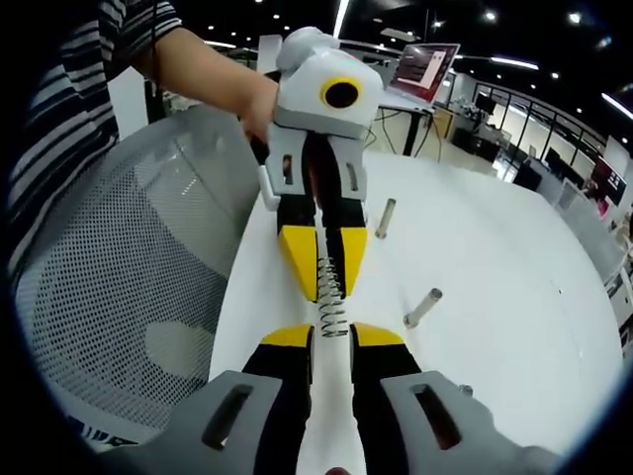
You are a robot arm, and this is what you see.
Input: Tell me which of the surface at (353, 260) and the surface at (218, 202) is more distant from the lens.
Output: The surface at (218, 202).
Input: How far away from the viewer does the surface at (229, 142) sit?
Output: ~31 cm.
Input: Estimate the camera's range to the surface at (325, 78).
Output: ~11 cm.
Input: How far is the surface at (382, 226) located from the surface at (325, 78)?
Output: ~20 cm.
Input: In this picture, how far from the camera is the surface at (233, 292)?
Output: ~20 cm.
